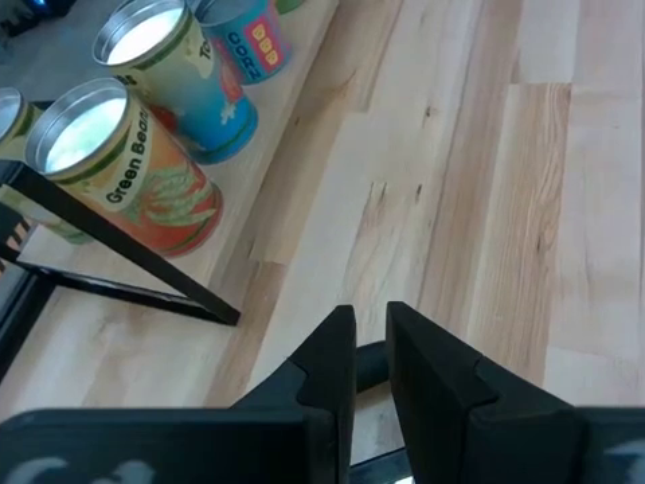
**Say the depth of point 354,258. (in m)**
approximately 0.313 m

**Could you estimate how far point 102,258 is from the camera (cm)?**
approximately 32.9 cm

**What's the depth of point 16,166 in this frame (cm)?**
approximately 17.4 cm

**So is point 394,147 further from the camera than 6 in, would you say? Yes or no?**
yes

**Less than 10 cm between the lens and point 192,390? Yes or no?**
no

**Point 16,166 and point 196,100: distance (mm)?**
approximately 140 mm

